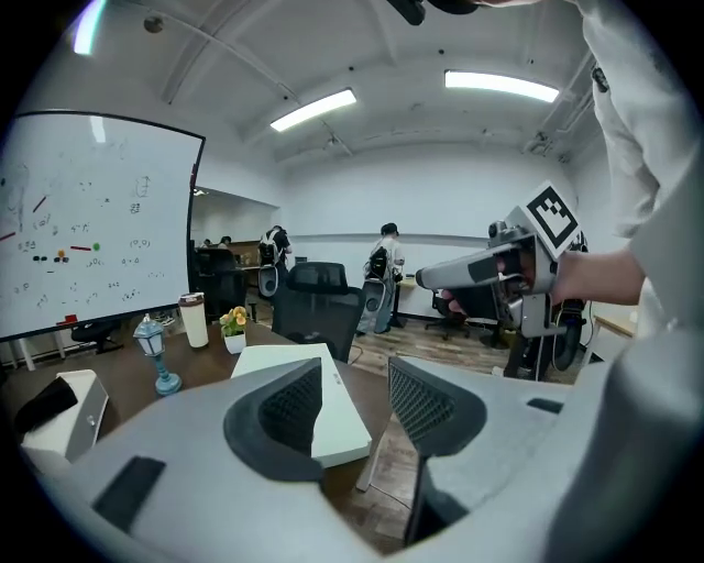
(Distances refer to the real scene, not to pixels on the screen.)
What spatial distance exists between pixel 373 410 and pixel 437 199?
2897 millimetres

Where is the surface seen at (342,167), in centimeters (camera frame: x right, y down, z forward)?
(-24.7, -220.9, 293.3)

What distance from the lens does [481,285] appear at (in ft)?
0.45

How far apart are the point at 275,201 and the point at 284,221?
506 mm

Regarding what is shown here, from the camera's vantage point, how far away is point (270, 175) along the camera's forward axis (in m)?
3.08

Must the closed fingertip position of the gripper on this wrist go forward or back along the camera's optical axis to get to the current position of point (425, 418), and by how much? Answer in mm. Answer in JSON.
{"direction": "back", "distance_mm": 56}

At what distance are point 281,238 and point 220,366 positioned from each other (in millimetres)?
2392

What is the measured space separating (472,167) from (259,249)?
11.917 ft

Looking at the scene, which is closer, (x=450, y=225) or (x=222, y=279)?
(x=222, y=279)

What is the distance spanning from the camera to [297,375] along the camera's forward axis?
6.9 cm

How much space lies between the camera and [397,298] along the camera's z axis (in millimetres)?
2718

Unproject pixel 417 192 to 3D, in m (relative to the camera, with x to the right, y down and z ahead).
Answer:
(1.035, -1.425, 2.482)

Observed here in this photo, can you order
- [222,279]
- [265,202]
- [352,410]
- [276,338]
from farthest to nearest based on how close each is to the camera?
[265,202], [222,279], [276,338], [352,410]

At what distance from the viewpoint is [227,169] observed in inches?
87.22

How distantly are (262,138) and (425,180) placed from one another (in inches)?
124.11

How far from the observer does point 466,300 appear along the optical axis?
0.18 meters

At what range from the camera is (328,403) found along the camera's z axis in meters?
0.26

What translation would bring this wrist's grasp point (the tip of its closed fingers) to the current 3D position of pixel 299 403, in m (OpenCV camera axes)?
(-0.035, 0.007, -0.043)

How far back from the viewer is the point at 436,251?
99.10 inches

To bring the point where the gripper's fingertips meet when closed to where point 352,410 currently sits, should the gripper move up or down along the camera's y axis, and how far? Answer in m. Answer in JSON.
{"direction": "down", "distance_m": 0.180}

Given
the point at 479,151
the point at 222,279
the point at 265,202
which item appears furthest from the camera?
the point at 265,202

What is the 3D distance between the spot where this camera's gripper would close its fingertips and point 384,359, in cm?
176.2

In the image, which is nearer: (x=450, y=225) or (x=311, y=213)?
(x=450, y=225)

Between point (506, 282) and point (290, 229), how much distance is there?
13.196 ft

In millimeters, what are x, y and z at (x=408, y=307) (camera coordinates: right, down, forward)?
(923, 498, 2758)

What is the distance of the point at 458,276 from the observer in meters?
0.14

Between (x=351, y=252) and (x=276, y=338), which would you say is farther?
(x=351, y=252)
